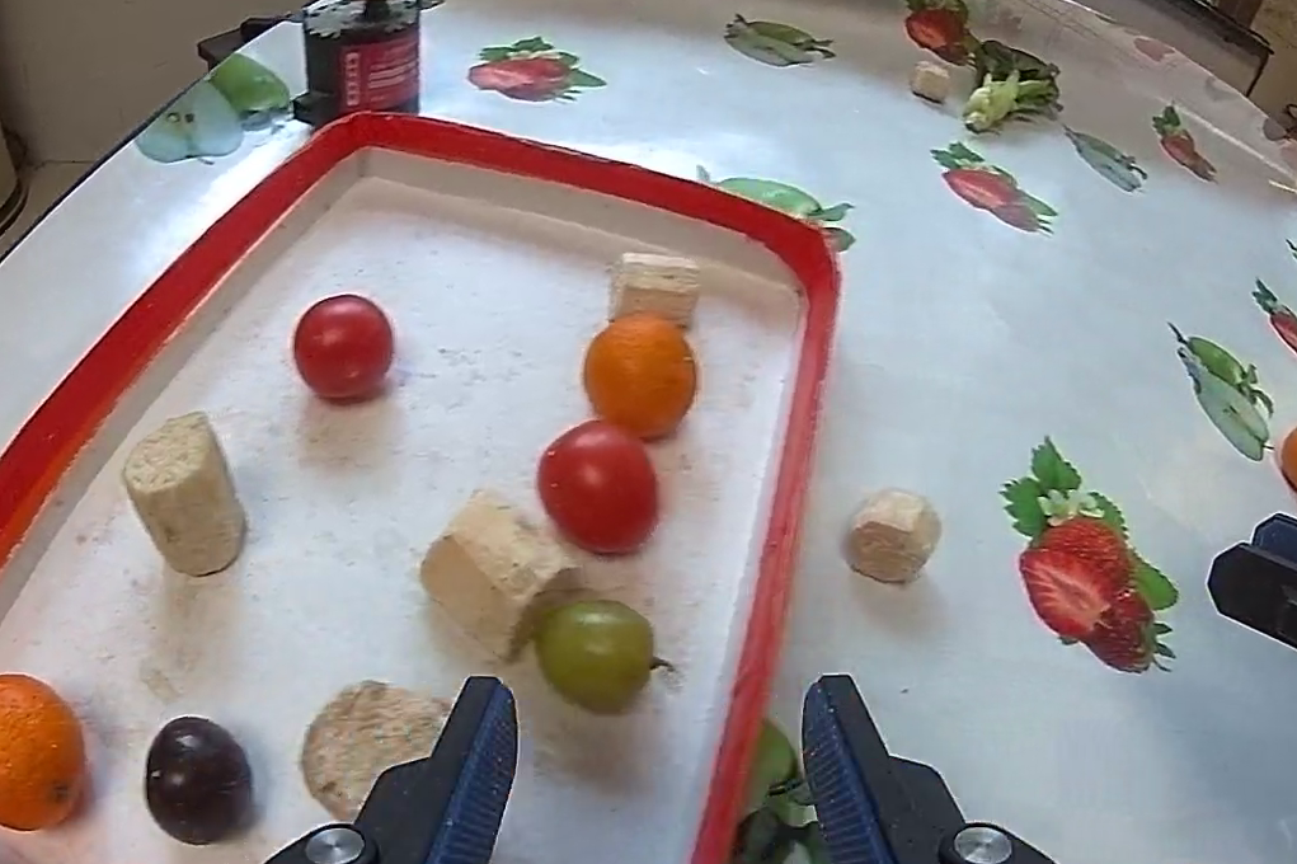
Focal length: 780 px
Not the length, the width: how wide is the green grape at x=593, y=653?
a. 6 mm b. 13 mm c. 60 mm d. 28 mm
d. 28 mm
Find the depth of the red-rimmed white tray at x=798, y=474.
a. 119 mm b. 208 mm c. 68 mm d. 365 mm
b. 208 mm
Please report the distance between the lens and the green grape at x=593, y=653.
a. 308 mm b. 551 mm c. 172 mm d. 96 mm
c. 172 mm
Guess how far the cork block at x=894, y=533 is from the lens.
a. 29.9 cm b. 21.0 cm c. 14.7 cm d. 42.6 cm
b. 21.0 cm
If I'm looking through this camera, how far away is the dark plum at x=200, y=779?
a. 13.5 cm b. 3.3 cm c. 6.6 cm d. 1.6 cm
a. 13.5 cm
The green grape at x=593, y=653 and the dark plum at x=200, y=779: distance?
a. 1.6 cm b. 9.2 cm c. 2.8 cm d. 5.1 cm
b. 9.2 cm
